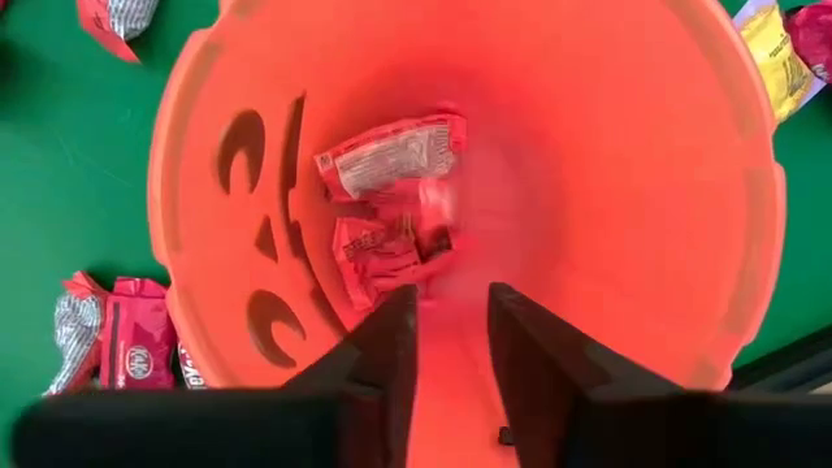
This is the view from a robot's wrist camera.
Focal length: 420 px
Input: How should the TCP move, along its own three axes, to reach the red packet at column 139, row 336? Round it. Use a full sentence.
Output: In the end effector's frame, the offset from the fingertips to the red packet at column 139, row 336 is 0.16 meters left, 0.08 meters down and 0.10 meters forward.
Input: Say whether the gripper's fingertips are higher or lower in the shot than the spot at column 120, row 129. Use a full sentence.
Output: The gripper's fingertips are lower in the shot.
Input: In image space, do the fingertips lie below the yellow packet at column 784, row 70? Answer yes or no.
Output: Yes.
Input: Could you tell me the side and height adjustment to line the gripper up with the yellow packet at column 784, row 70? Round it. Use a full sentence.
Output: The planar move that aligns the end effector with the yellow packet at column 784, row 70 is 0.19 meters right and 0.06 meters up.
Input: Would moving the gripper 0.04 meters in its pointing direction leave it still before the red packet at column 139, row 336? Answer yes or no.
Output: yes
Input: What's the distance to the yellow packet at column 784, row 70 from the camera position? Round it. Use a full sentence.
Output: From the viewpoint of this photo, the yellow packet at column 784, row 70 is 0.23 meters away.
